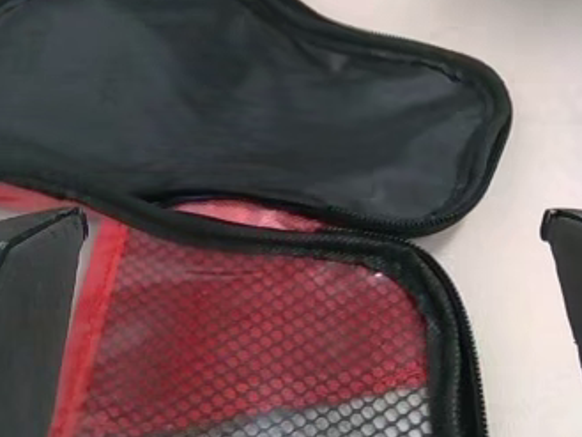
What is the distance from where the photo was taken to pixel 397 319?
0.217m

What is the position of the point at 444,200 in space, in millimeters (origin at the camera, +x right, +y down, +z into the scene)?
(53, -6, 246)

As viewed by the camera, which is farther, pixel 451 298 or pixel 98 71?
pixel 98 71

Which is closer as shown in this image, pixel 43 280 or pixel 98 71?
pixel 43 280

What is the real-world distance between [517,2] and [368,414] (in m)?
0.225

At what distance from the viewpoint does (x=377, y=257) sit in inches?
9.10

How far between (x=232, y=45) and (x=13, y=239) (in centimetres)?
25.7

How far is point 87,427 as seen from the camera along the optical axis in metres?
0.197

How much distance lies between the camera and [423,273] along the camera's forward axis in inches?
8.79

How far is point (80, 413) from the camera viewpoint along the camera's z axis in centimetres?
20.0

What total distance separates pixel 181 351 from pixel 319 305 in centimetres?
4.5

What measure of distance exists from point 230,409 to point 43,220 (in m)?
0.121

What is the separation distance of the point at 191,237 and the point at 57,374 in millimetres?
146

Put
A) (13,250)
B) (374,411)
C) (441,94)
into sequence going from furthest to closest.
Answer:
(441,94)
(374,411)
(13,250)

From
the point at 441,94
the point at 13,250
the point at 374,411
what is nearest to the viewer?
the point at 13,250

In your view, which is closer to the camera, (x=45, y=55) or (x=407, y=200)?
(x=407, y=200)

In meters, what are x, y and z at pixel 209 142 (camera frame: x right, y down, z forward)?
(-0.032, -0.030, 0.275)

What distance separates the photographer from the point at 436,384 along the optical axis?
20.2 centimetres

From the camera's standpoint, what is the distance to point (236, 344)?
21.2cm

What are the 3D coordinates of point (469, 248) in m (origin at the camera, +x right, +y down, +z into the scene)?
(0.060, 0.010, 0.239)

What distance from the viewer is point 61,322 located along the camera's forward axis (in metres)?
0.093

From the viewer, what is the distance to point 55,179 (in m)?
0.248

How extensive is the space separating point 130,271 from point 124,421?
0.053m
